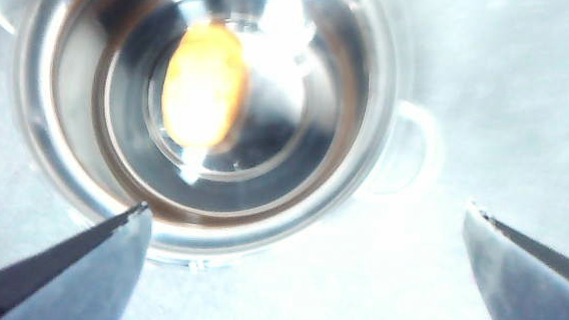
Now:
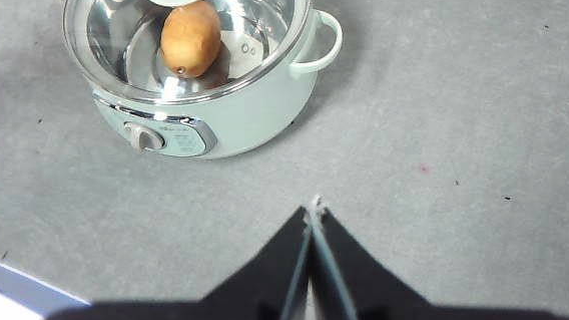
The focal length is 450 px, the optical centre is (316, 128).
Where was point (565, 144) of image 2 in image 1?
out of view
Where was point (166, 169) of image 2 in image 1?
hidden
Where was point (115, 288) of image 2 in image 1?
out of view
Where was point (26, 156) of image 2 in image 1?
out of view
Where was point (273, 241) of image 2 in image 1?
on the gripper
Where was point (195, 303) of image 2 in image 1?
on the gripper
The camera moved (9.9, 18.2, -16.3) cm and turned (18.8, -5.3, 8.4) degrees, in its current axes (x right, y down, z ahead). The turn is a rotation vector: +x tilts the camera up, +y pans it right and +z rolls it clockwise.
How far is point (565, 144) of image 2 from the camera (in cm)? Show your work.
In image 1: out of view, so can't triangulate
Estimated depth ~ 50.5 cm
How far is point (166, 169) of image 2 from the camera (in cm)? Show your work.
In image 1: hidden, so can't triangulate
Estimated depth ~ 50.6 cm
